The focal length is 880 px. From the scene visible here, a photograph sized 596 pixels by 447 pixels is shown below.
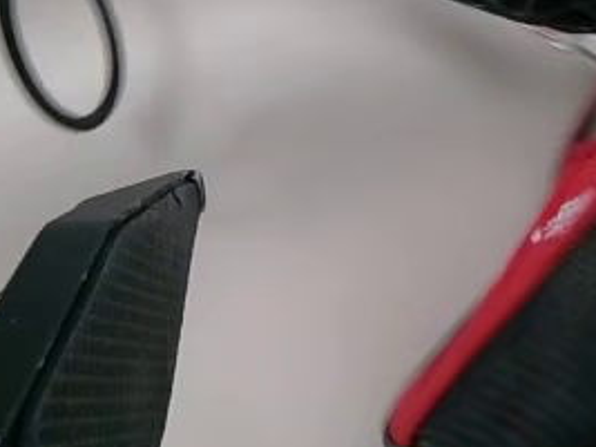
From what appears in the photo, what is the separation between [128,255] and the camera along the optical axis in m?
0.083

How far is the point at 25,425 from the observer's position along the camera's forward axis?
0.065m

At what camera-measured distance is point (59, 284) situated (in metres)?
0.075

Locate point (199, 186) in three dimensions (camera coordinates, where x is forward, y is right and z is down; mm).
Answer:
(111, -12, -5)

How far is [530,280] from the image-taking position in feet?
0.873

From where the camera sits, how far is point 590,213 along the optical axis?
271mm

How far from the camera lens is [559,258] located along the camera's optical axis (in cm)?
26.8

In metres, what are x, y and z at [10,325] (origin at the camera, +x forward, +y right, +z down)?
(0.072, -0.022, 0.008)

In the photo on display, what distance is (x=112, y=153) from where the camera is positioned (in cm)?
33.2

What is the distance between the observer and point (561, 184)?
0.290 metres

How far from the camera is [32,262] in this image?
0.078 meters

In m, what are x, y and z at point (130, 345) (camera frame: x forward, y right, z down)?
(0.082, -0.015, 0.011)
